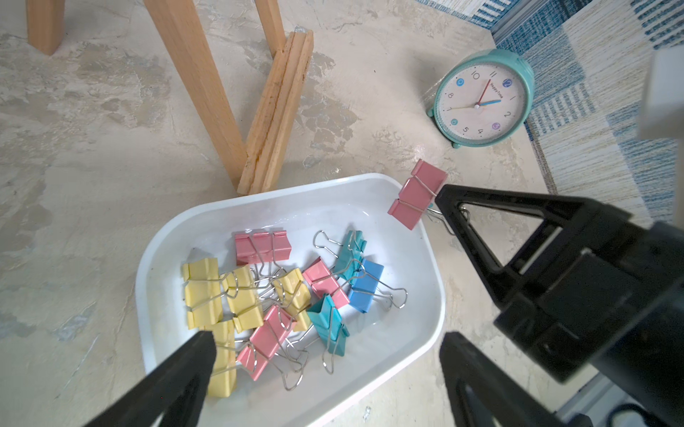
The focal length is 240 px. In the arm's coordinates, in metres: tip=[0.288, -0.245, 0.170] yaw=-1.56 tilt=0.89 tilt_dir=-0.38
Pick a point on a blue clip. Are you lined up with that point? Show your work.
Blue clip: at (367, 283)
Where the gripper would land, going straight down: (266, 316)
Error right in the picture ≈ 0.104 m
Error up in the picture ≈ 0.028 m
Picture right, in the arm's axes = (cos(yaw), sin(yaw)) = (cos(-1.56), sin(-1.56)) = (0.011, -1.000)
Picture up, in the arm's axes = (-sin(yaw), cos(yaw)) = (1.000, 0.011)
Move = error right * picture right + error up * picture up = 0.104 * (0.011, -1.000) + 0.028 * (1.000, 0.011) = (0.029, -0.104) m
Target = tip + move = (0.288, -0.245) + (0.029, -0.104) = (0.317, -0.349) m
Length of the move = sqrt(0.029^2 + (-0.104)^2) = 0.108 m
Lined up (within 0.02 m)? 0.108 >= 0.02, so no
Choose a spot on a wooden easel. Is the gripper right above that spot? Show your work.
Wooden easel: at (253, 163)
Where the gripper would land, going straight down: (266, 316)
Error right in the picture ≈ -0.029 m
Error up in the picture ≈ 0.118 m
Picture right, in the arm's axes = (cos(yaw), sin(yaw)) = (cos(-1.56), sin(-1.56)) = (0.011, -1.000)
Picture up, in the arm's axes = (-sin(yaw), cos(yaw)) = (1.000, 0.011)
Move = error right * picture right + error up * picture up = -0.029 * (0.011, -1.000) + 0.118 * (1.000, 0.011) = (0.118, 0.030) m
Target = tip + move = (0.288, -0.245) + (0.118, 0.030) = (0.406, -0.215) m
Length of the move = sqrt(0.118^2 + 0.030^2) = 0.122 m
Lined up (within 0.02 m)? 0.122 >= 0.02, so no
